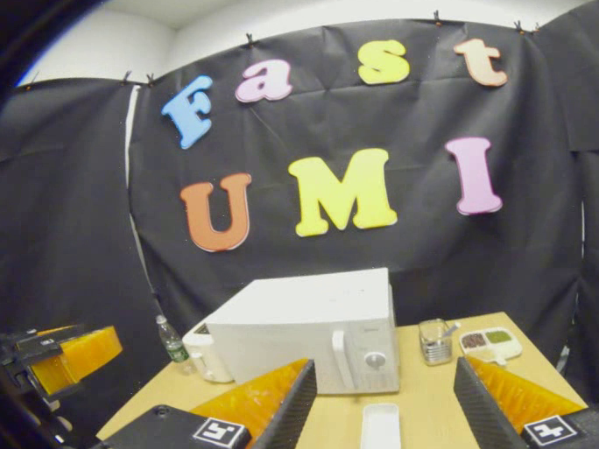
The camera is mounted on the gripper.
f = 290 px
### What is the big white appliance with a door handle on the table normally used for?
It is normally used for heating food.

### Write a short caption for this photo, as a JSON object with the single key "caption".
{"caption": "Colourful letters hang on a black backdrop above a table with a white microwave."}

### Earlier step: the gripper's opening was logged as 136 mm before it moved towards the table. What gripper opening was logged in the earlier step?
136 mm

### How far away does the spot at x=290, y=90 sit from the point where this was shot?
98.6 centimetres.

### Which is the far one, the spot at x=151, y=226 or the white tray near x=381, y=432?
The spot at x=151, y=226.

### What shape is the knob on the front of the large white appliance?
The knob is round.

